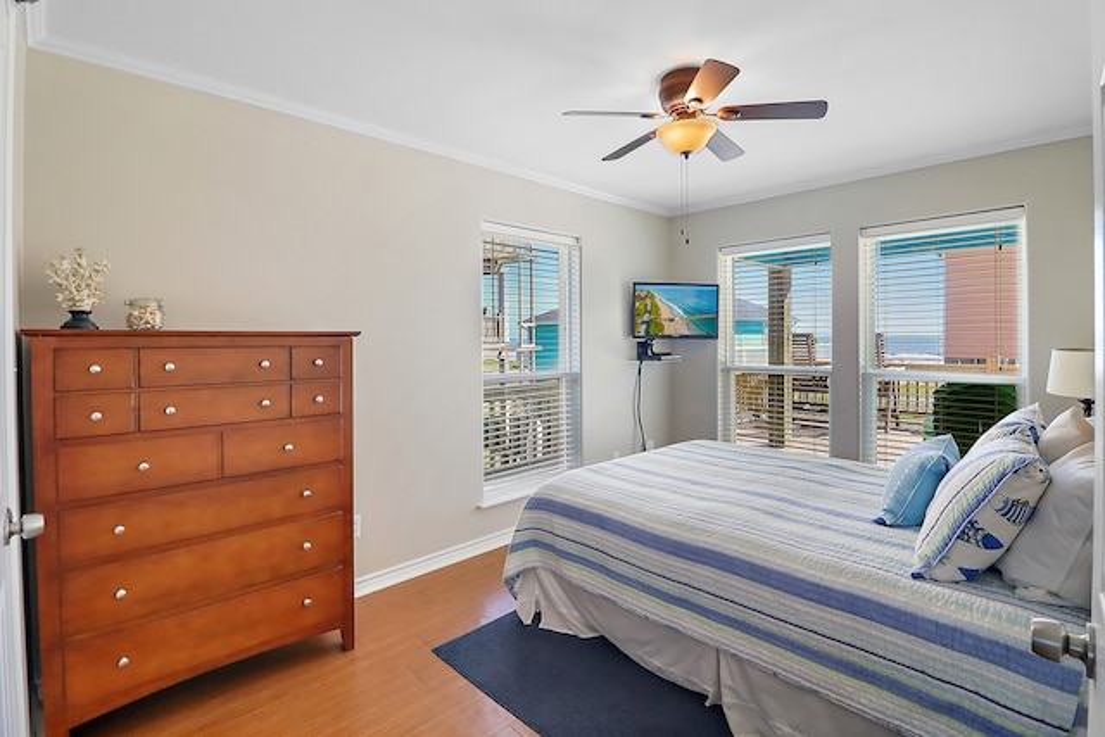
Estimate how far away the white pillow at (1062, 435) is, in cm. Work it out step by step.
Edge pixels: (1038, 450), (1090, 421)
Physical size ≈ 21.0 cm
Apparent size = √((1090 - 1038)² + (450 - 421)²) = 60 px
Focal length ≈ 550 px
Depth = focal length · physical size / apparent size = 550 · 21.0 / 60 = 192.5 cm
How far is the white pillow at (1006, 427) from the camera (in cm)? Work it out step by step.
Edge pixels: (967, 453), (1038, 403)
Physical size ≈ 34.5 cm
Apparent size = √((1038 - 967)² + (453 - 403)²) = 87 px
Depth = focal length · physical size / apparent size = 550 · 34.5 / 87 = 218.1 cm
